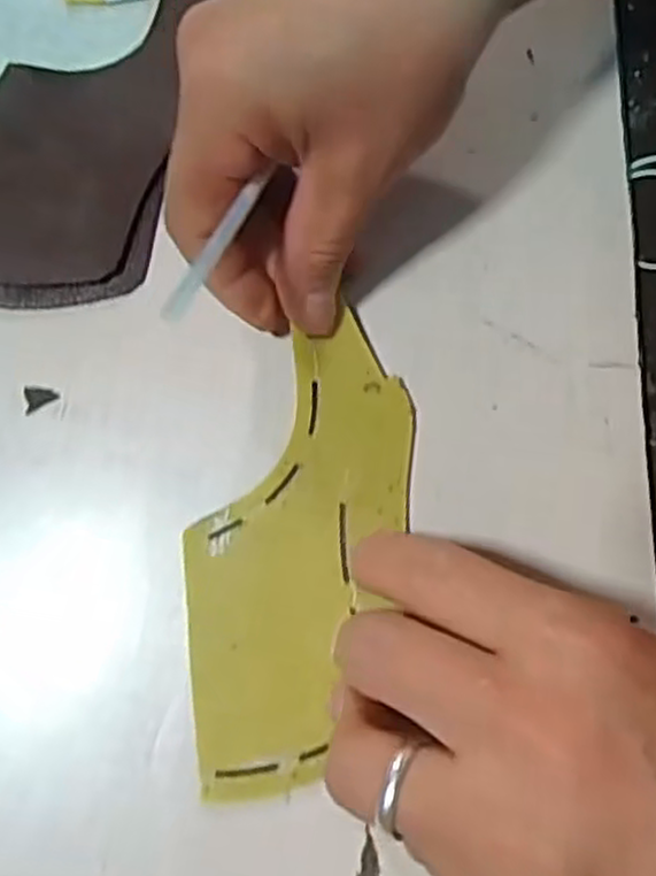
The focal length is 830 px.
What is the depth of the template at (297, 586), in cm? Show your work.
Edges: (362, 328), (200, 794)
True size ≈ 15.0 cm
Size in pixels = √((362 − 200)² + (794 − 328)²) = 493 px
Distance = focal length × true size ÷ size in pixels = 830 × 15.0 ÷ 493 = 25.3 cm
